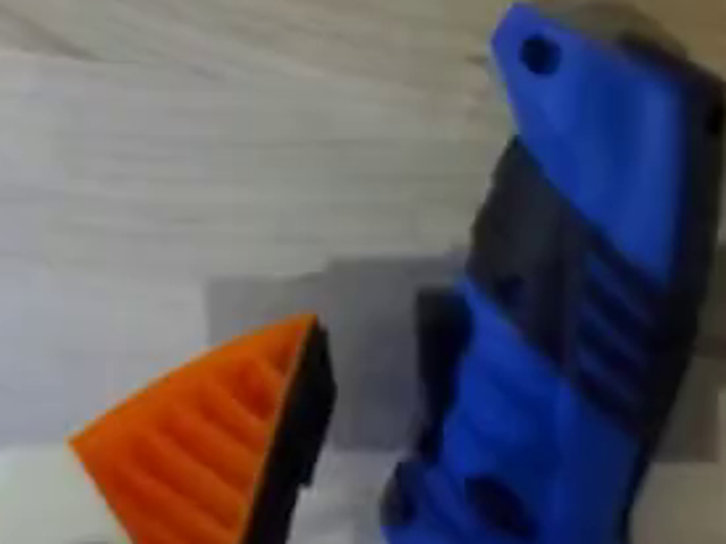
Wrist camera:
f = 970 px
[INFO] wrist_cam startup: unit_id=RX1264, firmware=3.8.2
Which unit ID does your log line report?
The log line reports unit ID RX1264.
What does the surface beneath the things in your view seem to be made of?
Light wood, or a wood-look material
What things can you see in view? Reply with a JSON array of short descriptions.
["blue-and-black tool handle", "ridged orange-and-black gripper finger", "pale wood-grain surface"]
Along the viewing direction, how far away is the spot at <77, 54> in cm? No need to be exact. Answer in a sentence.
Seen from the camera, the spot at <77, 54> lies at a depth of 22 cm.
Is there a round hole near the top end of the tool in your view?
Yes, there is.
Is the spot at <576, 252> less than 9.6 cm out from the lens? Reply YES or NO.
NO.
